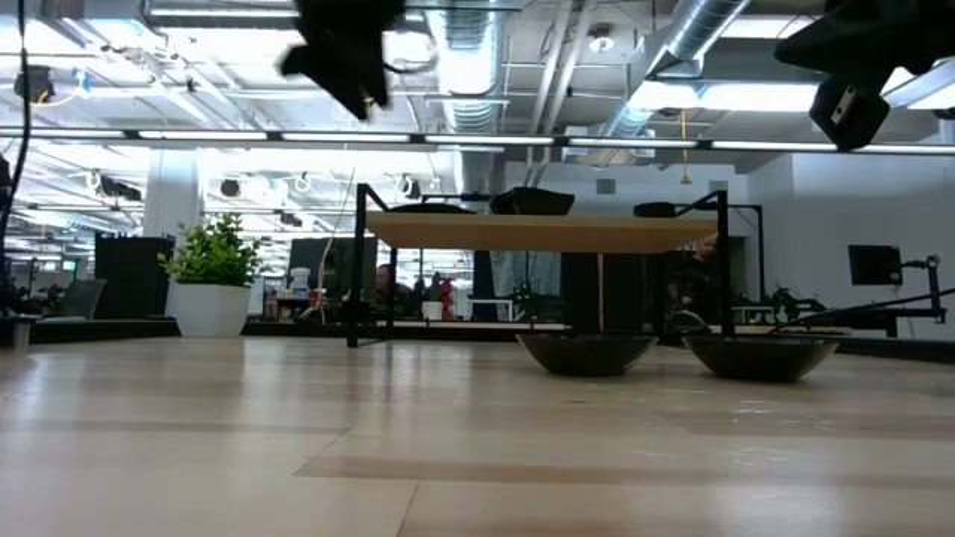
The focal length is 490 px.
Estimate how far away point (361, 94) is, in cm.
47.2
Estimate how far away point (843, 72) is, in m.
0.358
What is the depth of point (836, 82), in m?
0.422
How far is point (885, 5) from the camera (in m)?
0.337
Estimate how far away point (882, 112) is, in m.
0.385
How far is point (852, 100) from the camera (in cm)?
40.3
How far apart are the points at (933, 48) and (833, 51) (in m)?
0.060
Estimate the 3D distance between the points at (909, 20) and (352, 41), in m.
0.399
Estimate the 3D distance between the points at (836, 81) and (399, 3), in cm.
39.8
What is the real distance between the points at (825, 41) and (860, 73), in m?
0.041
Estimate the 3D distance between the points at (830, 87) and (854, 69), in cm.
8.0
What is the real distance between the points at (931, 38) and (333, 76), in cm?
47.0
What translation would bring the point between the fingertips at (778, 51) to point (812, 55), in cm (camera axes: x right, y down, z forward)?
2.2, 0.5, -0.5
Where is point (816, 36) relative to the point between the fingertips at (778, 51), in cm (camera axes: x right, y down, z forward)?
1.9, -0.5, -1.4
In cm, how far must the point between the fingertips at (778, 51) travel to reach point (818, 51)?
2.5
